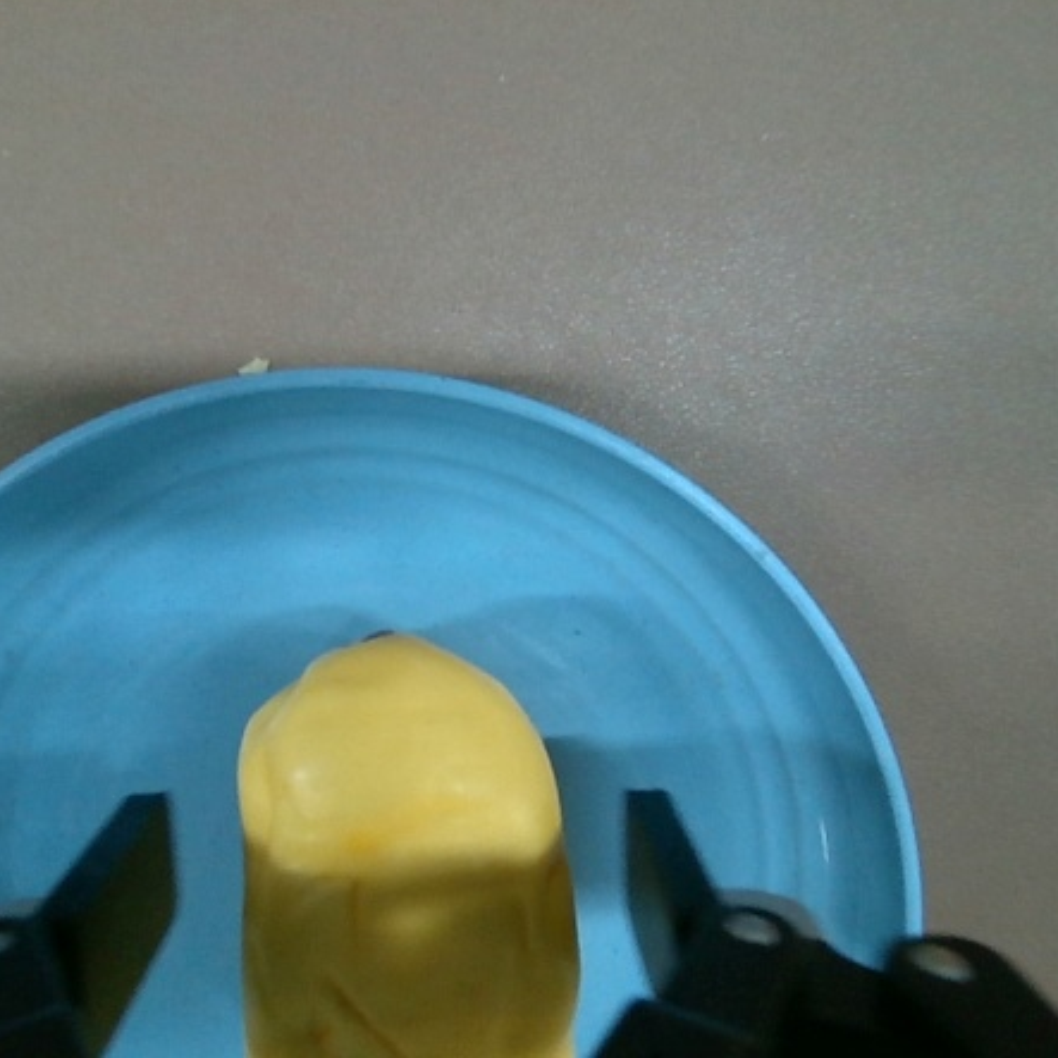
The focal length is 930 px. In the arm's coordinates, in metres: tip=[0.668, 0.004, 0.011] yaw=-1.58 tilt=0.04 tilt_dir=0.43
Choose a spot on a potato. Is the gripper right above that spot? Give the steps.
Potato: pixel (404, 844)
Where the gripper would land: (398, 825)
Error right in the picture ≈ 0.004 m
Error up in the picture ≈ 0.016 m (as if seen from straight overhead; perspective puts the point's pixel below the landing spot)
Picture right, in the arm's axes = (cos(yaw), sin(yaw)) = (cos(-1.58), sin(-1.58)) = (-0.009, -1.000)
Picture up, in the arm's axes = (-sin(yaw), cos(yaw)) = (1.000, -0.009)
Move = error right × picture right + error up × picture up = 0.004 × (-0.009, -1.000) + 0.016 × (1.000, -0.009) = (0.016, -0.004) m
Goal = tip + move = (0.668, 0.004) + (0.016, -0.004) = (0.684, 0.000) m
Length of the move = √(0.016² + (-0.004)²) = 0.016 m
Lined up (within 0.02 m)? 0.016 < 0.02, so yes
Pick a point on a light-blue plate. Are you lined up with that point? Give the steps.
Light-blue plate: pixel (51, 607)
Where the gripper would land: (398, 825)
Error right in the picture ≈ -0.060 m
Error up in the picture ≈ 0.039 m
Picture right, in the arm's axes = (cos(yaw), sin(yaw)) = (cos(-1.58), sin(-1.58)) = (-0.009, -1.000)
Picture up, in the arm's axes = (-sin(yaw), cos(yaw)) = (1.000, -0.009)
Move = error right × picture right + error up × picture up = -0.060 × (-0.009, -1.000) + 0.039 × (1.000, -0.009) = (0.040, 0.060) m
Goal = tip + move = (0.668, 0.004) + (0.040, 0.060) = (0.708, 0.064) m
Length of the move = √(0.040² + 0.060²) = 0.072 m
Lined up (within 0.02 m)? 0.072 ≥ 0.02, so no
